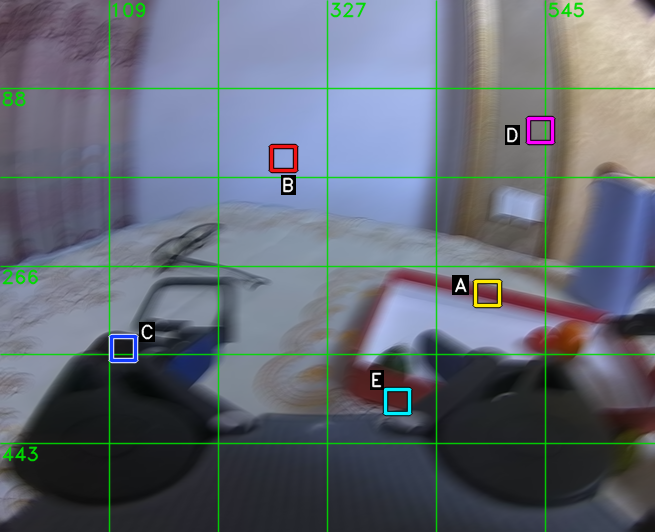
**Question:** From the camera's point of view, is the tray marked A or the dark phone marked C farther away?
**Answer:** the tray

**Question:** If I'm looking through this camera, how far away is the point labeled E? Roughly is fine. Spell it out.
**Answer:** one hundred eighty-five millimetres

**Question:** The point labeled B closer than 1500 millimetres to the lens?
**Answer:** yep

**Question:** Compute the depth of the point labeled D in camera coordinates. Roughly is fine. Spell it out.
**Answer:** seven hundred thirty-eight millimetres

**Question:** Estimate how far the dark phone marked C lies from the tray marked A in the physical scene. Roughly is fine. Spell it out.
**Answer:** three hundred seventy-six millimetres

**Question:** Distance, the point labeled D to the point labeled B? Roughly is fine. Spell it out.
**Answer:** eight hundred seventy-nine millimetres

